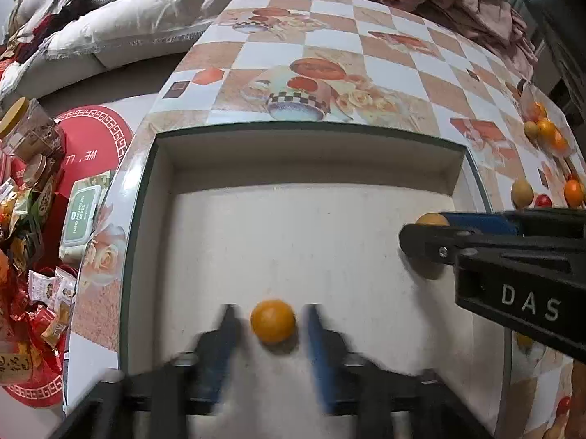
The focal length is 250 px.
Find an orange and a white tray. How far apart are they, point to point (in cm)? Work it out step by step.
Orange: at (272, 317), depth ≈ 11.2 cm
White tray: at (295, 213), depth ≈ 14.9 cm
Offset in the image plane ≈ 5.3 cm
Depth offset = 14.9 − 11.2 = 3.7 cm
Total distance = √(offset in the image plane² + depth offset²) = √(5.3² + 3.7²) = 6.5 cm
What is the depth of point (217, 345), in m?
0.083
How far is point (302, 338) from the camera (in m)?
0.126
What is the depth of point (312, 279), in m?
0.137
